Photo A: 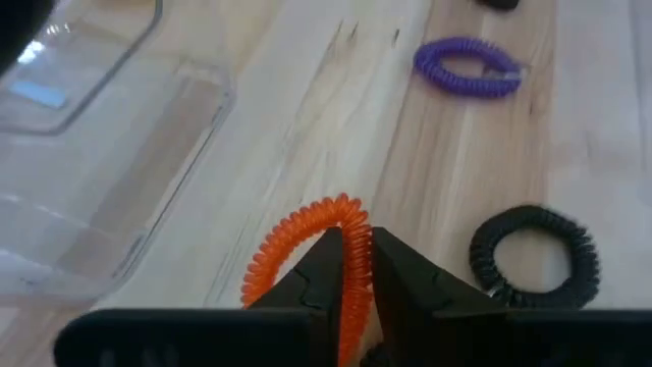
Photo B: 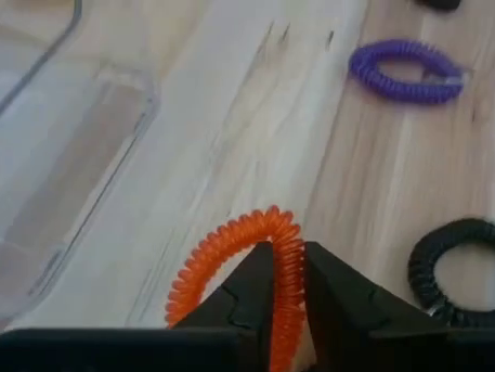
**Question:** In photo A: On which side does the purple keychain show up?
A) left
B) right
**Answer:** B)

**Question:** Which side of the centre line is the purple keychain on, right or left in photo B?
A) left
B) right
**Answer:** B)

